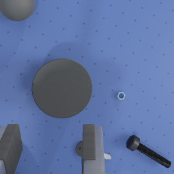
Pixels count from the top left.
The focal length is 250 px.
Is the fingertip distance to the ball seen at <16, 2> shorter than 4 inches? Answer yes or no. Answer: no
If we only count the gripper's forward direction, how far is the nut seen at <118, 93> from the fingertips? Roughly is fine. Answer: 13 centimeters from the fingertips.
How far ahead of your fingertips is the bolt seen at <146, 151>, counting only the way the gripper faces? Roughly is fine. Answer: Around 10 centimeters forward.
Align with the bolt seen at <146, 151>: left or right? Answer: The bolt seen at <146, 151>? right.
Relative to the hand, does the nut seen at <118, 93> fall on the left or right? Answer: Hmm, right.
